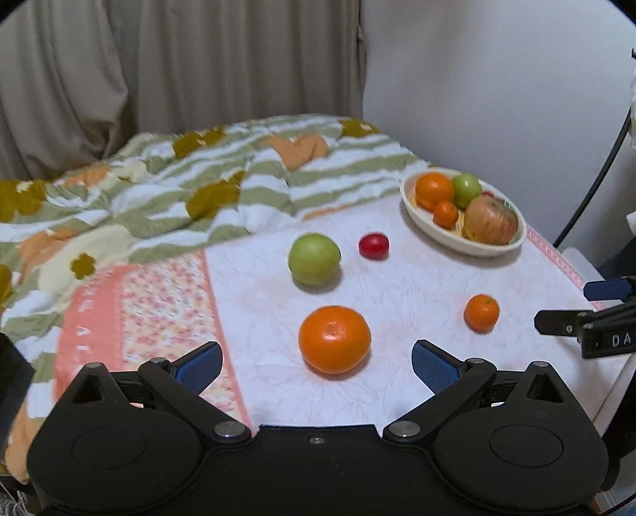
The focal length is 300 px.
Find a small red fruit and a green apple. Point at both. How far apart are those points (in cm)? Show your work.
Small red fruit: pixel (374, 245), depth ≈ 33.0 cm
Green apple: pixel (314, 259), depth ≈ 28.3 cm
Gap in the image plane ≈ 6.9 cm
Depth gap = 33.0 − 28.3 = 4.7 cm
Distance = √(gap in the image plane² + depth gap²) = √(6.9² + 4.7²) = 8.3 cm
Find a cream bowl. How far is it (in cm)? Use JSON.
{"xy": [477, 249], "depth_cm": 31.9}
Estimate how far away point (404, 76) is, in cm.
98.8
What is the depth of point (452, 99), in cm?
84.6
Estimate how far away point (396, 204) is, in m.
0.42
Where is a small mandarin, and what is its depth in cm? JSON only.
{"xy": [481, 312], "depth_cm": 26.2}
